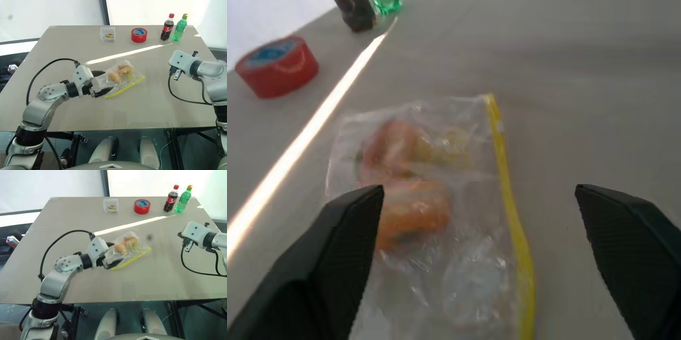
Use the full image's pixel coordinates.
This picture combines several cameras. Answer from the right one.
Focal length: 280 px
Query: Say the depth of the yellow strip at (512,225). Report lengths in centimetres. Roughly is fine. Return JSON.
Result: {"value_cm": 18}
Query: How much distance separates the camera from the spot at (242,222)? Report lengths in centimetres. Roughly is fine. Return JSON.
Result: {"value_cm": 27}
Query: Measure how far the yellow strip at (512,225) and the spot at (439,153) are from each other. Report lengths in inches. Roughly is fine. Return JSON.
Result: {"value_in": 4}
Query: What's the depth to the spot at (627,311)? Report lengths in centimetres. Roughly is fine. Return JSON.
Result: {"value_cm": 7}
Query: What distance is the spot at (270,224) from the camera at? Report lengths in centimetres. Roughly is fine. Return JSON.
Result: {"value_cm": 26}
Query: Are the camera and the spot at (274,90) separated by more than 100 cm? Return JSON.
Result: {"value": false}
